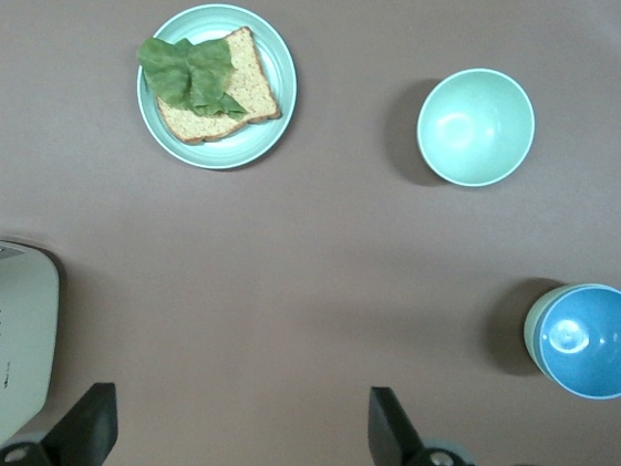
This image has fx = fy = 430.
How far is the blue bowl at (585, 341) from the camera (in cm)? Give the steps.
Physical span ≈ 13.0 cm
Opposite edges: (572, 286), (572, 393)
Apparent span = 393 - 286 = 107 px
Depth = focal length * physical span / apparent span = 430 * 13.0 / 107 = 52.2 cm
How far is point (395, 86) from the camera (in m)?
0.546
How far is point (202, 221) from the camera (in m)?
0.578
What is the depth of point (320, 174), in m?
0.564
